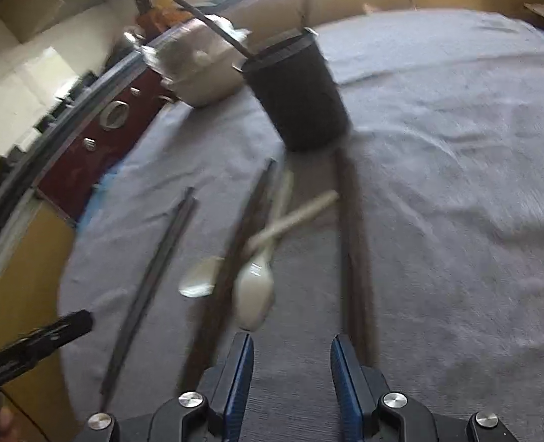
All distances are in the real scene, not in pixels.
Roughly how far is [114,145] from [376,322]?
711 millimetres

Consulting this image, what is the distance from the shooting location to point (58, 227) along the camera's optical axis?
1.622 feet

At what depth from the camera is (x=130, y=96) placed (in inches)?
29.09

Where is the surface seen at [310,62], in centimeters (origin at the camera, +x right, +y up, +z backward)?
(3.1, 13.7, -24.0)

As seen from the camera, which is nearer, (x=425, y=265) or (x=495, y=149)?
(x=425, y=265)

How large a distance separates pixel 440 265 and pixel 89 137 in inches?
27.95

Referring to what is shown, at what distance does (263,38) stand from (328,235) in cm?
115.6

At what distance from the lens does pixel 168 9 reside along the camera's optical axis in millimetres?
1377

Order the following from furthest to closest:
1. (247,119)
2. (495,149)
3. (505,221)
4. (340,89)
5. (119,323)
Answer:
(247,119), (340,89), (119,323), (495,149), (505,221)

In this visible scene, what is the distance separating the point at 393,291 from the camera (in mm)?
168

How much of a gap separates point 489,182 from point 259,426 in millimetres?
223

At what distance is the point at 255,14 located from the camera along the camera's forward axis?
3.347 ft

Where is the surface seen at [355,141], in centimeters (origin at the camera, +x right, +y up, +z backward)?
(7.7, 7.6, -27.6)

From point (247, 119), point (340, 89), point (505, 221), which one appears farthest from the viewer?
point (247, 119)

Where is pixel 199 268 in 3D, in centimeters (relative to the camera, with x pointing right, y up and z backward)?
(-6.0, -3.8, -24.8)

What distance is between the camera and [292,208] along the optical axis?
25.5 centimetres

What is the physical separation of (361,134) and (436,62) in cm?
17.8

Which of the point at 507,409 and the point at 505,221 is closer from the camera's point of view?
the point at 507,409

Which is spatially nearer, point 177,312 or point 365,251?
point 365,251

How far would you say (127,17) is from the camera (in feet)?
4.613

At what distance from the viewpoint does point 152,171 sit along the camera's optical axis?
1.558ft

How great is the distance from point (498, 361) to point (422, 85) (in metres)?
0.293

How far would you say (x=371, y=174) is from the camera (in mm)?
239
